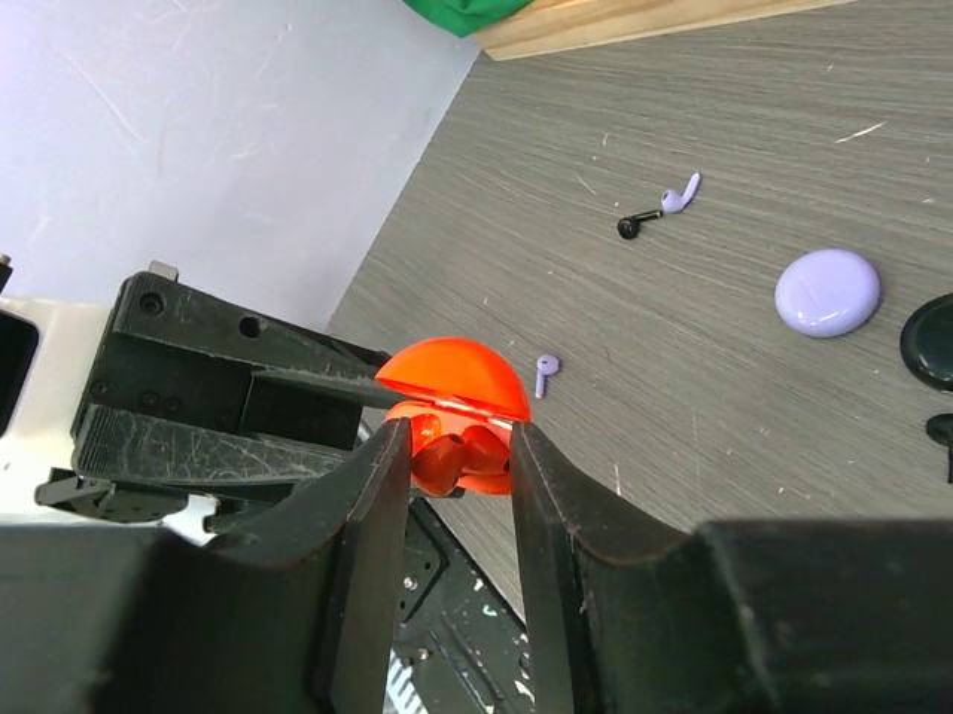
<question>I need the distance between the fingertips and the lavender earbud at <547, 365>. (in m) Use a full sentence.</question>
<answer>The Euclidean distance from the gripper fingertips to the lavender earbud at <547, 365> is 0.296 m.</answer>
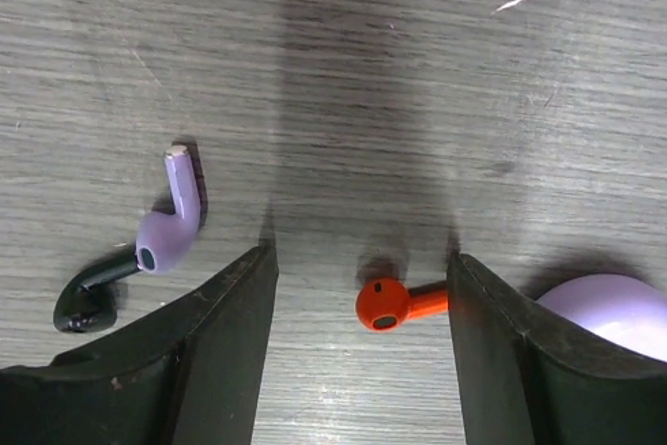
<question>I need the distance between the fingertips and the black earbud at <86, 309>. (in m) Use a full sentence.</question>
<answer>The Euclidean distance from the gripper fingertips to the black earbud at <86, 309> is 0.076 m.</answer>
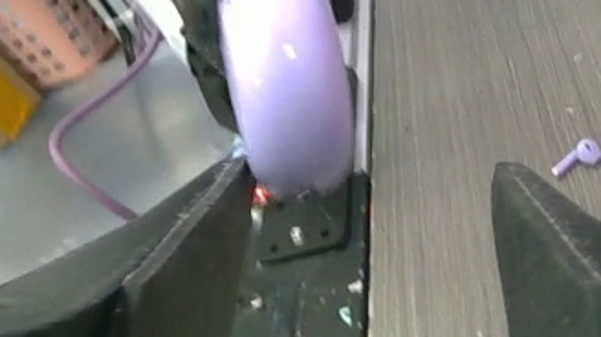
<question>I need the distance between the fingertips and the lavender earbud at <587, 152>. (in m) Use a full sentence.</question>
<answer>The Euclidean distance from the gripper fingertips to the lavender earbud at <587, 152> is 0.334 m.</answer>
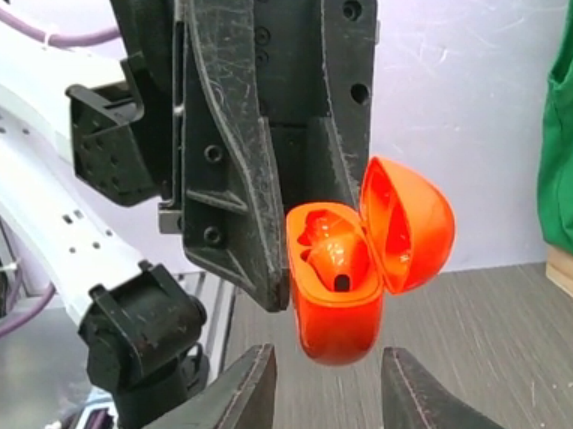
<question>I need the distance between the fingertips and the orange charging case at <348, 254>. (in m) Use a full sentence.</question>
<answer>The Euclidean distance from the gripper fingertips to the orange charging case is 0.028 m.</answer>
